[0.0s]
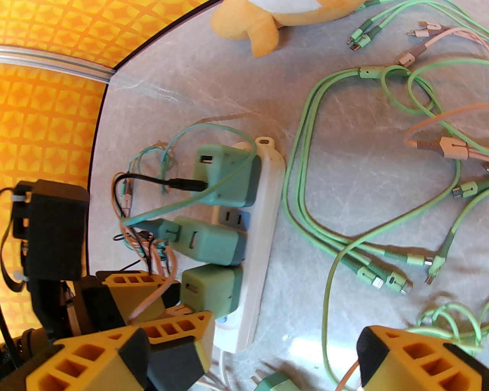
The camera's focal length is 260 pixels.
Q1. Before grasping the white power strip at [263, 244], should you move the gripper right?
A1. yes

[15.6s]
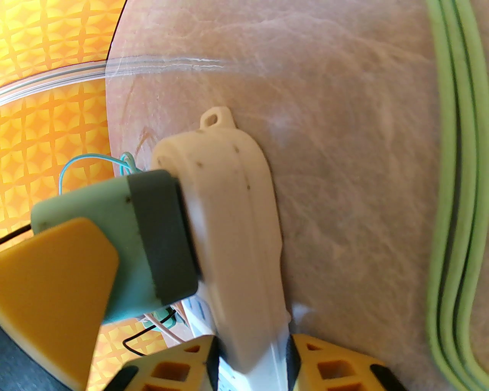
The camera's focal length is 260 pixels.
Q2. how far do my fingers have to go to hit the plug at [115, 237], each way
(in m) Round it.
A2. 0.04 left, then 0.05 up, then 0.01 back

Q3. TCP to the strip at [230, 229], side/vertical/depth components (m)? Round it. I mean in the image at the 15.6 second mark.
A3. 0.01 left, then 0.05 up, then 0.01 forward

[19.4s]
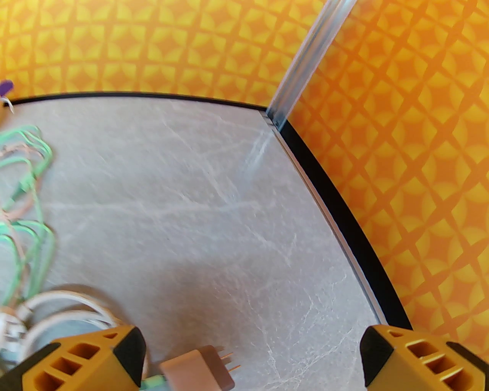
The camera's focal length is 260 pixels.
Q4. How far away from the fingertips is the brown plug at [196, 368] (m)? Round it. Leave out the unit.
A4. 0.10

